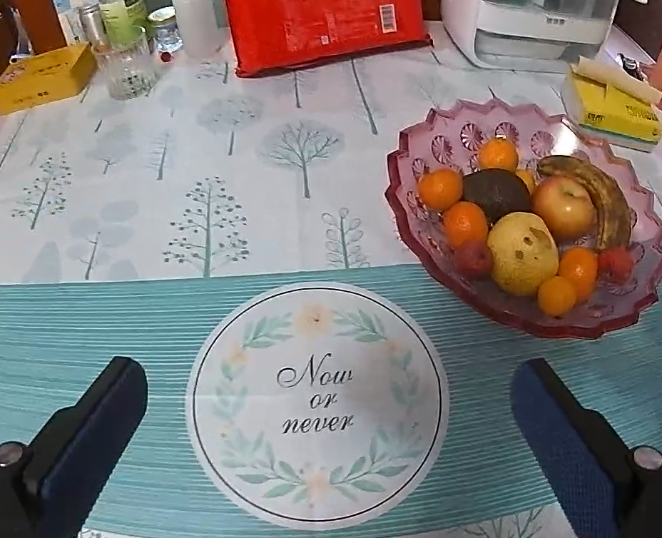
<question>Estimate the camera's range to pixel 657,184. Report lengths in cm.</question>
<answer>Approximately 45.4 centimetres</answer>
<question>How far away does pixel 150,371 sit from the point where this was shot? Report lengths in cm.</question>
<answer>Approximately 33.9 centimetres</answer>
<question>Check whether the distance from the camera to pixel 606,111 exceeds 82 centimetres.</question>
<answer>No</answer>
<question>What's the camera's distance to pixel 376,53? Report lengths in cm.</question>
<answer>Approximately 60.1 centimetres</answer>
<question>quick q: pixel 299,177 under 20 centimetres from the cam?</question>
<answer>No</answer>
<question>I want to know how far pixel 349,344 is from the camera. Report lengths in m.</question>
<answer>Approximately 0.354 metres</answer>
